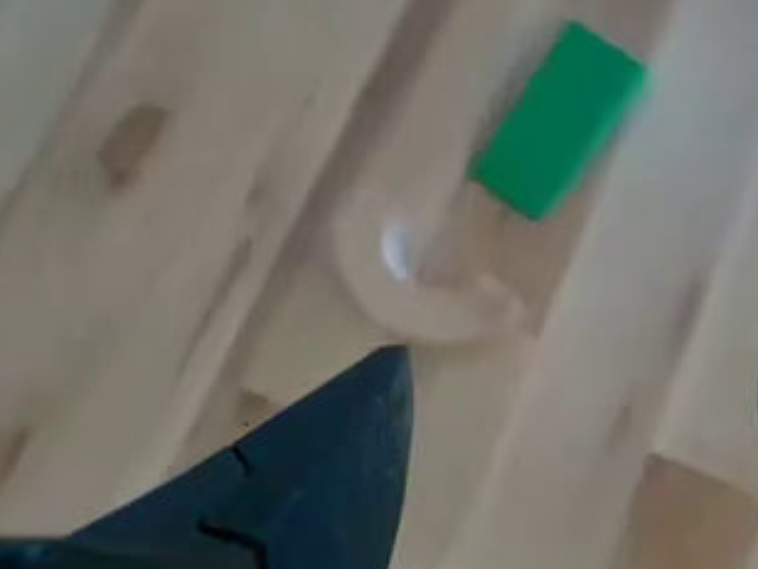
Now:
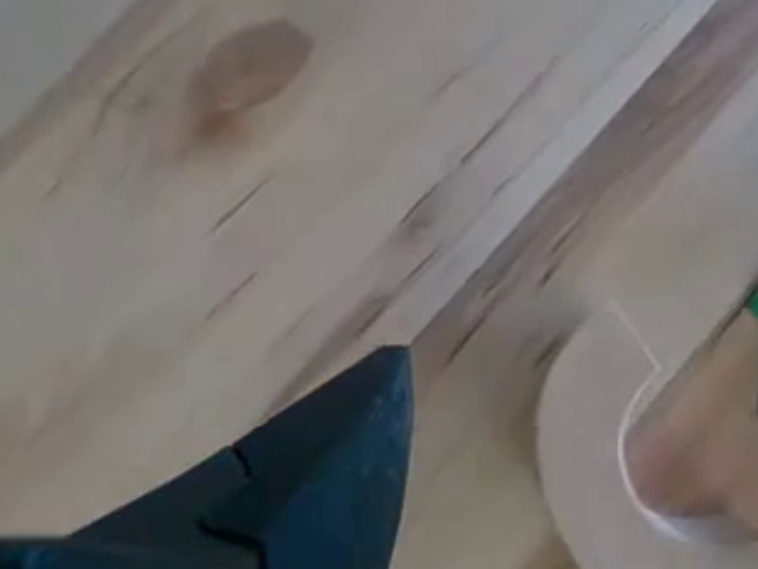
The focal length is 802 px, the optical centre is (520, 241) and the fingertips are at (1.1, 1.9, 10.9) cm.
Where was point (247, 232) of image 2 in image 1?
[158, 230]
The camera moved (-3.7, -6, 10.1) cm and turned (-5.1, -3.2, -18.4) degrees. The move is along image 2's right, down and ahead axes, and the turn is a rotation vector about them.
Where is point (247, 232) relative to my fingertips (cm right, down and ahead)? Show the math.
In image 1: (158, 230)
Lens distortion: small
Without the rotation = (158, 230) rotated by (5.1, 3.2, 18.4) degrees = (239, 55)
Parallax in y = 55 - 232 = -177 px
Pixels from centre = 55 - 241 = -186 px
Depth = (focal length * move down - pixels from centre * move ahead) / parallax = (802 * (-6) - (-186) * 10.1) / (-177) = (-4812 - (-1878.6)) / (-177) = -2933.4 / (-177) = 16.6 cm
Right of the camera = (x - centre x) * depth / focal length = (247 - 520) * 16.6 / 802 = -5.7 cm
Down from the camera = (y - centre y) * depth / focal length = (232 - 241) * 16.6 / 802 = -0.2 cm
Offset = (right, down, depth) - fingertips = (-5.7, -0.2, 16.6) - (1.1, 1.9, 10.9) = (-6.8, -2.1, 5.7) cm
Would the fingertips close on that exact spot? no
